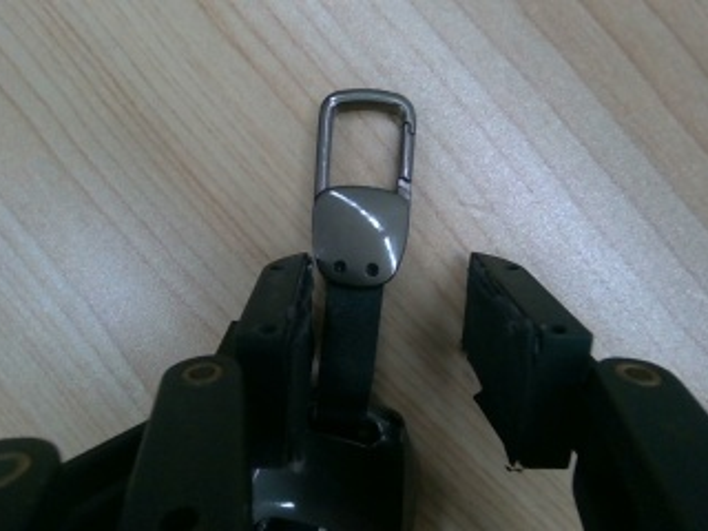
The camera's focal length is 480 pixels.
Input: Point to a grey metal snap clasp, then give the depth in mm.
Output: (363, 142), 110mm
